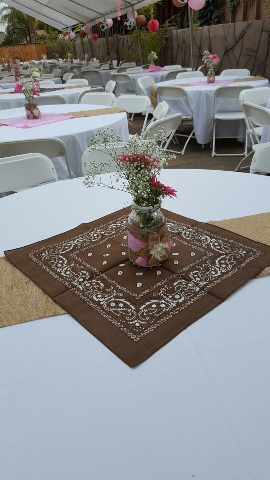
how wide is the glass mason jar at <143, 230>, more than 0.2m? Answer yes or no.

no

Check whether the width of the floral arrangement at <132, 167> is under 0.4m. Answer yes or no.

yes

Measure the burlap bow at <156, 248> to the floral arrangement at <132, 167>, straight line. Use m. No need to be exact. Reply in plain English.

Estimated: 0.18m.

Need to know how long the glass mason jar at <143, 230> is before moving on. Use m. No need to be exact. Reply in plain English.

Maybe 0.13m.

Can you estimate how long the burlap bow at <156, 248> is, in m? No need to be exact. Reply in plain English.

Approximately 0.08m.

